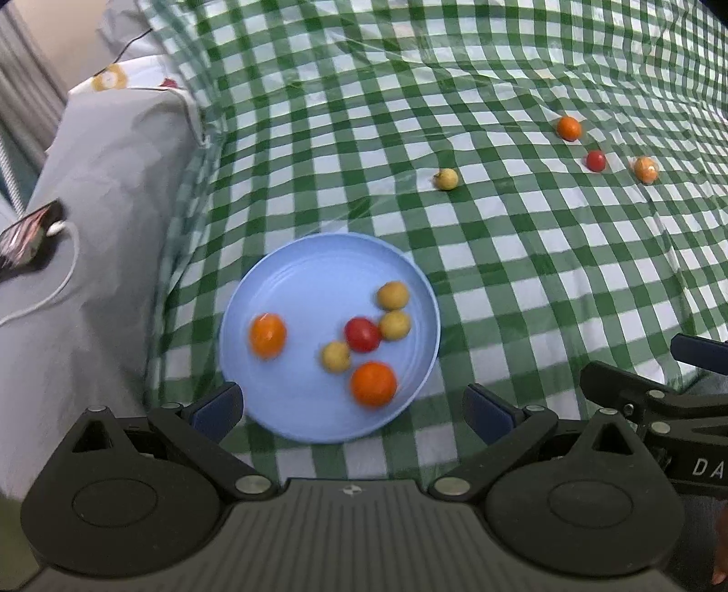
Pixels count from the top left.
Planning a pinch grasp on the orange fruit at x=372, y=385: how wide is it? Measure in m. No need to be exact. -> 0.04 m.
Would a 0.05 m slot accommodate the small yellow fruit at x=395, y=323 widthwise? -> Yes.
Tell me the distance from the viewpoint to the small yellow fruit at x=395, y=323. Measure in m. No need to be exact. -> 0.28 m.
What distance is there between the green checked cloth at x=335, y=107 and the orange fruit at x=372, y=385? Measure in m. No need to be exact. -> 0.42 m.
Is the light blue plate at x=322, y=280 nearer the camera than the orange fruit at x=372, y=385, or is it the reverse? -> The orange fruit.
